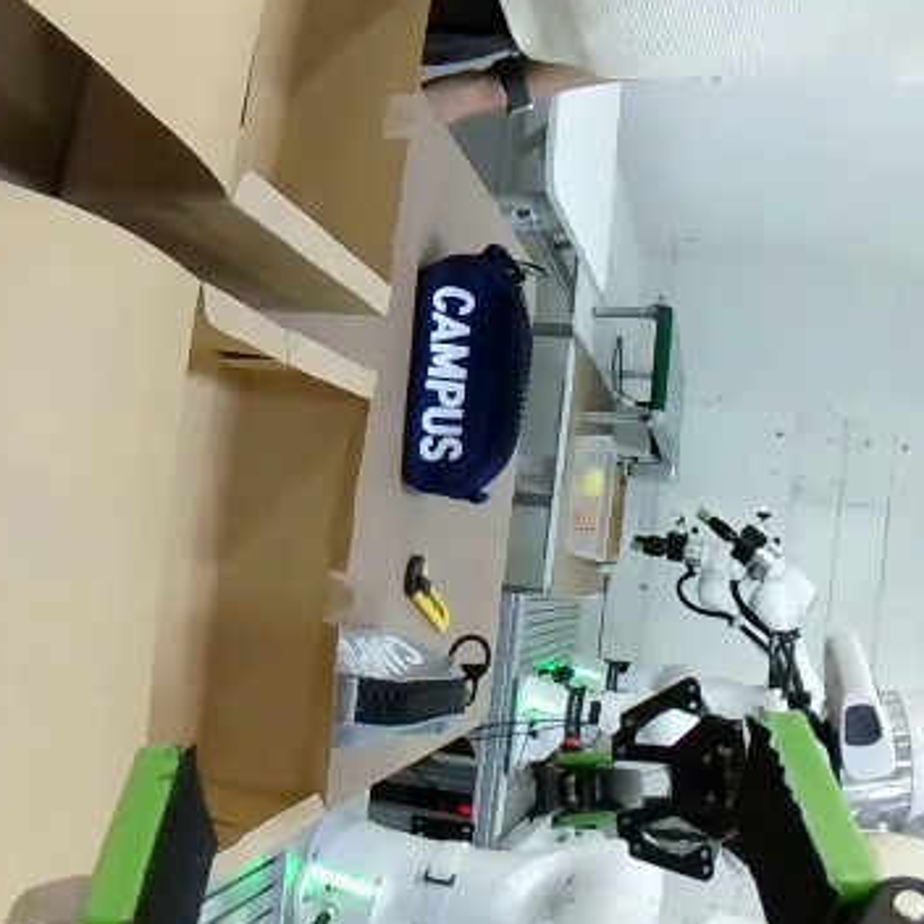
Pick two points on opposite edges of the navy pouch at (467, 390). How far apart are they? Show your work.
True span ≈ 21.5 cm
Opposite edges: (457, 498), (481, 252)
Span in pixels = sqrt((481 - 457)^2 + (498 - 252)^2) = 247 px
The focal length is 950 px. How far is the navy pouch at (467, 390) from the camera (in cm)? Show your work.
Depth = focal length * true span / span in pixels = 950 * 21.5 / 247 = 82.7 cm
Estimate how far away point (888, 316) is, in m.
3.226
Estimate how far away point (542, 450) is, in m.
2.053
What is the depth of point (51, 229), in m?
0.253
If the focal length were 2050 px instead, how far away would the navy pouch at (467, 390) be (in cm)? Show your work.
Depth = focal length * true span / span in pixels = 2050 * 21.5 / 247 = 178.4 cm
